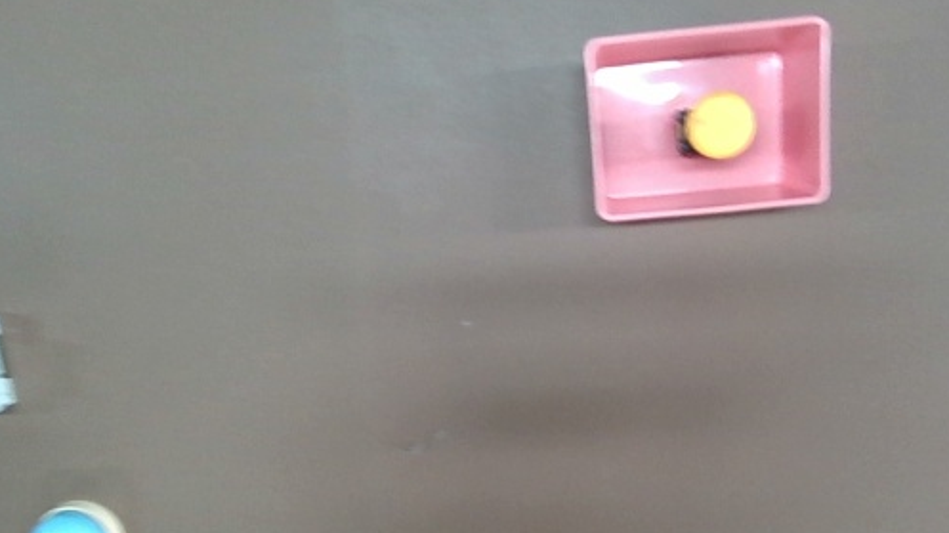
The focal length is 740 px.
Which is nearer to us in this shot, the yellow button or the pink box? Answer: The yellow button.
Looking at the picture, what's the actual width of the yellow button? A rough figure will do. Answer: 0.04 metres.
